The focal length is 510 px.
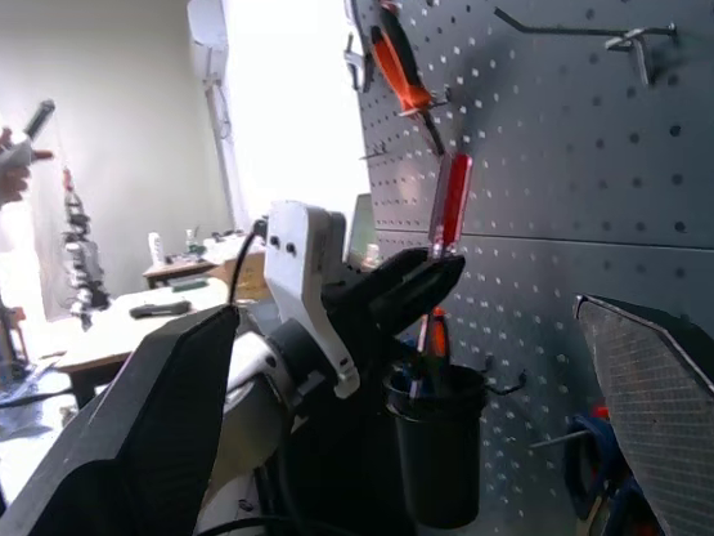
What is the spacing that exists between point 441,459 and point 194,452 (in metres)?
0.35

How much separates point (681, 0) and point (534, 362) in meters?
0.25

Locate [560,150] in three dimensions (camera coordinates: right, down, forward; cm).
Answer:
(12.8, -7.4, 31.7)

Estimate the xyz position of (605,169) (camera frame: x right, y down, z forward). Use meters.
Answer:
(0.141, -0.056, 0.286)

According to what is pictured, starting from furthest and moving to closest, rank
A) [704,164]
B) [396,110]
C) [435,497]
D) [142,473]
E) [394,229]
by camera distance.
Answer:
[394,229], [396,110], [435,497], [704,164], [142,473]

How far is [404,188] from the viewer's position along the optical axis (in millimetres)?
569

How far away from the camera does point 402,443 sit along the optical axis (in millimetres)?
408

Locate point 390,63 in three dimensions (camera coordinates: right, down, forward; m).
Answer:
(0.029, -0.177, 0.441)

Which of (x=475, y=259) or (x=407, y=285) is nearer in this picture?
(x=407, y=285)

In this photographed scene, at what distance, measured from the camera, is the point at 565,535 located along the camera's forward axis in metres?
0.39

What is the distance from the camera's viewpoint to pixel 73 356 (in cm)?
129.8

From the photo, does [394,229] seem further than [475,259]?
Yes

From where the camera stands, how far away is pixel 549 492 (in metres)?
0.40

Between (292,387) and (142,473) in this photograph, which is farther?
(292,387)

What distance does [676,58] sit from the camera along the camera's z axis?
233 millimetres

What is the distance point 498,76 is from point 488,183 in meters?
0.08

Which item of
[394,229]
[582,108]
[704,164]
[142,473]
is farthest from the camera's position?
[394,229]

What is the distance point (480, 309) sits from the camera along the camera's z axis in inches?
17.80

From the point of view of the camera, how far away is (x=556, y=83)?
1.013ft

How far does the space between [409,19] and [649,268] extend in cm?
32.8

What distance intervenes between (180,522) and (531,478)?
0.42 metres

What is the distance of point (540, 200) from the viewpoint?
345 mm

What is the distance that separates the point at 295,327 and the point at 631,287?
18.9 centimetres
